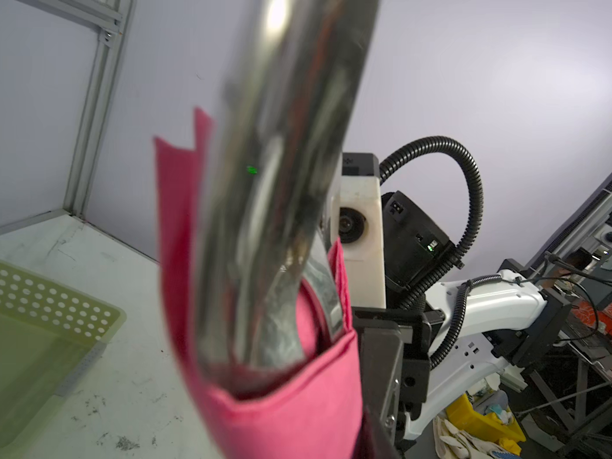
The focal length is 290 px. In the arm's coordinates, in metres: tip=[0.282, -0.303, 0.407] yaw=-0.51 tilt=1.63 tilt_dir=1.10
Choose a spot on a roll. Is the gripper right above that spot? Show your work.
Roll: pixel (289, 430)
Going straight down, the gripper lands: below the picture
Gap right in the picture: about -0.024 m
Gap up in the picture: about -0.031 m (as if seen from straight overhead; perspective puts the point's pixel above the landing spot)
Picture right, in the arm's axes = (cos(yaw), sin(yaw)) = (cos(-0.51), sin(-0.51)) = (0.873, -0.488)
Picture up, in the arm's axes = (-sin(yaw), cos(yaw)) = (0.488, 0.873)
Move = gap right * picture right + gap up * picture up = -0.024 * (0.873, -0.488) + (-0.031) * (0.488, 0.873) = (-0.036, -0.015) m
New position = tip + move = (0.282, -0.303) + (-0.036, -0.015) = (0.246, -0.318) m
Distance to move = sqrt((-0.036)^2 + (-0.015)^2) = 0.039 m
Lined up (within 0.02 m)? 0.039 >= 0.02, so no
